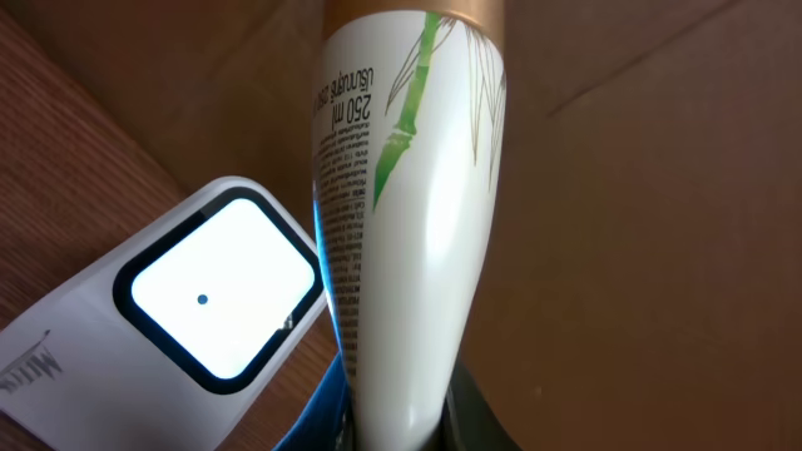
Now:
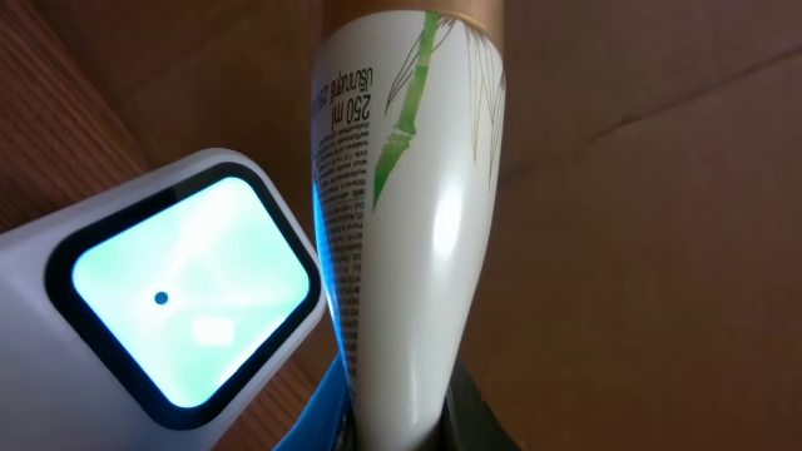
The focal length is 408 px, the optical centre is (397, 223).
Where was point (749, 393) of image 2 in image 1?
[737, 327]
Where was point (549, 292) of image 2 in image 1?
[535, 257]
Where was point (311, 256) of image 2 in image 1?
[315, 252]
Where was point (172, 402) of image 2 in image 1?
[214, 375]
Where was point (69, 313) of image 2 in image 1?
[135, 317]
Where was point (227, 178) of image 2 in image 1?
[237, 199]
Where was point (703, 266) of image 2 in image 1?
[672, 216]
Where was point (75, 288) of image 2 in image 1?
[134, 301]
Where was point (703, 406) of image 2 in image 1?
[695, 343]
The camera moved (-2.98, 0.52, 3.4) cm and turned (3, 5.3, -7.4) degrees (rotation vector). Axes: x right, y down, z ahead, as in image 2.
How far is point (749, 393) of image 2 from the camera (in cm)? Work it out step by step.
Match in image 1: (737, 327)
Lens distortion: small
Without the rotation = (737, 327) rotated by (-3, -5.3, 7.4) degrees = (666, 381)
Shift in x = 666 - 749 = -83 px
Pixels from centre = 666 - 397 = 269 px
Depth = (focal length * move right - pixels from centre * move ahead) / shift = (408 * (-2.98) - 269 * 3.4) / (-83) = (-1215.84 - 914.6) / (-83) = -2130.44 / (-83) = 25.7 cm
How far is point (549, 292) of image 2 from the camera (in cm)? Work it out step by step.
Match in image 1: (535, 257)
Lens distortion: small
Without the rotation = (535, 257) rotated by (-3, -5.3, 7.4) degrees = (488, 292)
Shift in x = 488 - 549 = -61 px
Pixels from centre = 488 - 397 = 91 px
Depth = (focal length * move right - pixels from centre * move ahead) / shift = (408 * (-2.98) - 91 * 3.4) / (-61) = (-1215.84 - 309.4) / (-61) = -1525.24 / (-61) = 25.0 cm
